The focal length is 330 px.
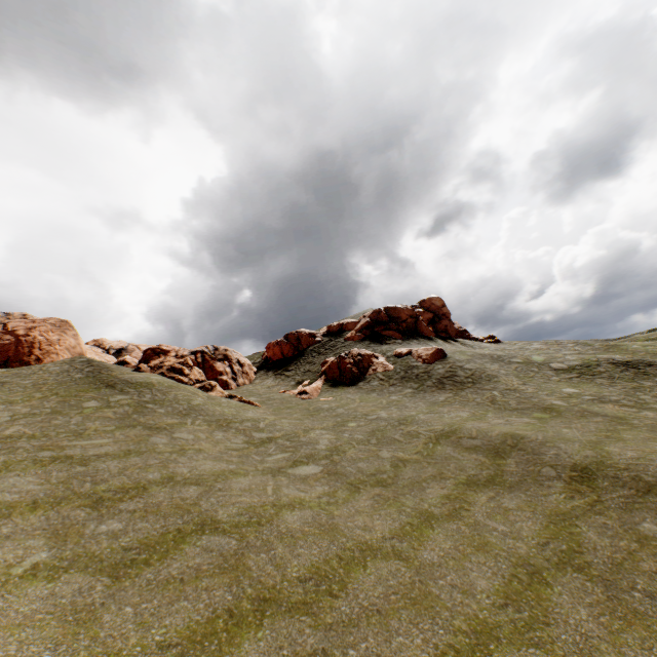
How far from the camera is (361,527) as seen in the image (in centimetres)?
1030

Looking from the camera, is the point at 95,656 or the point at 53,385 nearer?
the point at 95,656

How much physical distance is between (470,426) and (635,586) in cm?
1029

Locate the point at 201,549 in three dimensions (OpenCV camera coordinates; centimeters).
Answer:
(-333, 581, 862)

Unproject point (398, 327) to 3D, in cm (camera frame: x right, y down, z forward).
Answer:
(884, -6, 4131)

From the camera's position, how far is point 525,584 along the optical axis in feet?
26.4

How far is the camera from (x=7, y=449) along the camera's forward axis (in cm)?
1290

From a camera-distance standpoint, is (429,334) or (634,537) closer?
(634,537)

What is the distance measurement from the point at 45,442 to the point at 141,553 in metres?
9.18

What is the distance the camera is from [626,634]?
22.1 ft

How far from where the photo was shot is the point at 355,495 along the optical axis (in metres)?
12.5

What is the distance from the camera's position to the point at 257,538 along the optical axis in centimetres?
923

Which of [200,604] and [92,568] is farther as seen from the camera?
[92,568]

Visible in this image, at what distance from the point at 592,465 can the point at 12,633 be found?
56.8 feet

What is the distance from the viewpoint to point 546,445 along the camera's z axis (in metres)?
14.9

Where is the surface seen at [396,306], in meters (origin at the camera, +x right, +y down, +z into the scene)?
(8.99, -2.91, 43.28)

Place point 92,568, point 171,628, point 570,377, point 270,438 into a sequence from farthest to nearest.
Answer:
point 570,377
point 270,438
point 92,568
point 171,628

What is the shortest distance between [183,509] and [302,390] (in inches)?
793

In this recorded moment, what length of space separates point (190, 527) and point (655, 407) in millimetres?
26469

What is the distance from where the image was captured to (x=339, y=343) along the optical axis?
41.4 m

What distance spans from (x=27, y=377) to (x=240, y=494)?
876 inches

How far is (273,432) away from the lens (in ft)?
62.3

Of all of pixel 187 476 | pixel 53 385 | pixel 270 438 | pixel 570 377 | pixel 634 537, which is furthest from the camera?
pixel 570 377
